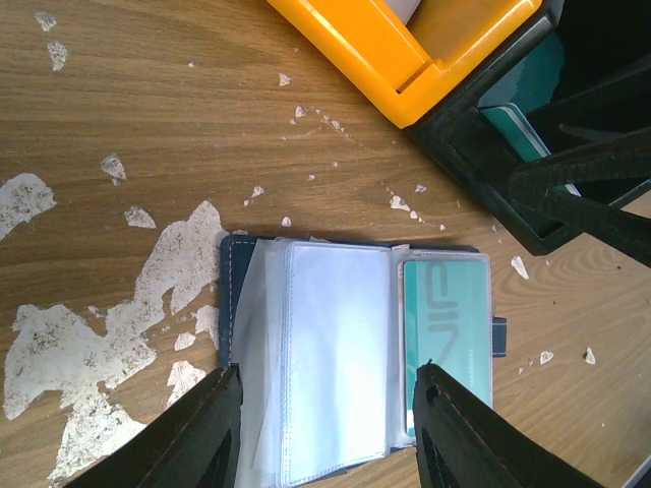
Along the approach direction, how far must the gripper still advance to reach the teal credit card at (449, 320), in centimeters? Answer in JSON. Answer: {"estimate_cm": 9.8}
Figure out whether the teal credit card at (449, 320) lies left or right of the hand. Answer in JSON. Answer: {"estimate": "right"}
